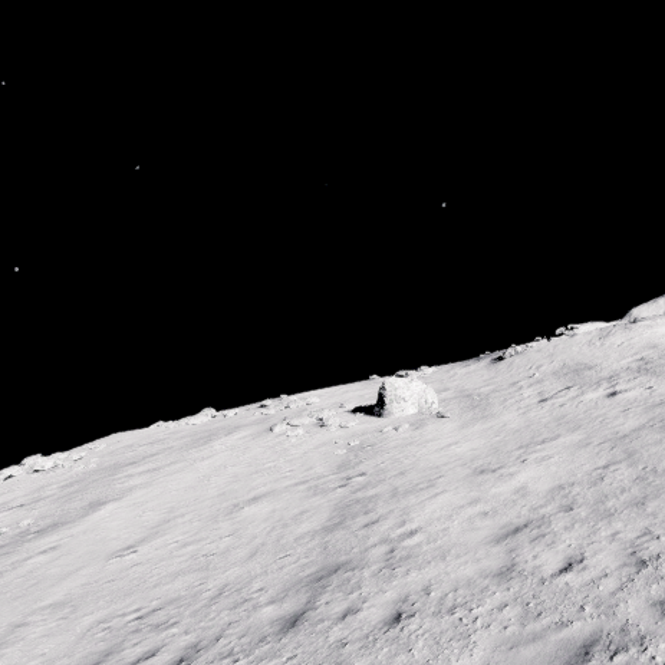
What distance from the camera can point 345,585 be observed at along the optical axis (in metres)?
9.74

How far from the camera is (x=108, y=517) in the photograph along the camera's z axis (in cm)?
1912

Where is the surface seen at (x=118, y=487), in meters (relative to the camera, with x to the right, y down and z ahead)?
(-9.98, 7.37, 22.78)

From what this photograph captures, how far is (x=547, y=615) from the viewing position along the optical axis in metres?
6.72

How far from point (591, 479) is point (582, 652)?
643cm

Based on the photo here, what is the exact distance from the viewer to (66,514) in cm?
2072

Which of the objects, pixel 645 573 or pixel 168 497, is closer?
pixel 645 573

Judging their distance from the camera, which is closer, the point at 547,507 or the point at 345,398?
the point at 547,507

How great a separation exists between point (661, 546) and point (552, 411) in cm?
1216

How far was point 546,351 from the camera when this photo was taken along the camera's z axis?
33.2m

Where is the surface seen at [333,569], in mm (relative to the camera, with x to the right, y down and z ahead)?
(84, 5411, 10606)

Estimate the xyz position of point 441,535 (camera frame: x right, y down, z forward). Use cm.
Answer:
(261, 478, 1073)

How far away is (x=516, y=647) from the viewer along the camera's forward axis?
6.30 meters

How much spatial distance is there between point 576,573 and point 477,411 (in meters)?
15.3

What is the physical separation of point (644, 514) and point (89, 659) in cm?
1149

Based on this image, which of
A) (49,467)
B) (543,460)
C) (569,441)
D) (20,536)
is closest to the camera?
(543,460)

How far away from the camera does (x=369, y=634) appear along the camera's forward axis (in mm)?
7739

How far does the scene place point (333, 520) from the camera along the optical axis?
13.6m

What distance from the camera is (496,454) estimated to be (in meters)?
15.4

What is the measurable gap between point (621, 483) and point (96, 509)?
19.9 metres

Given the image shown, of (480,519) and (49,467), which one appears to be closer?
(480,519)

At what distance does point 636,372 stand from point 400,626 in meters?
20.4

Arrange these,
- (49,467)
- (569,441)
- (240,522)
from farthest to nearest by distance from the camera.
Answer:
(49,467), (240,522), (569,441)
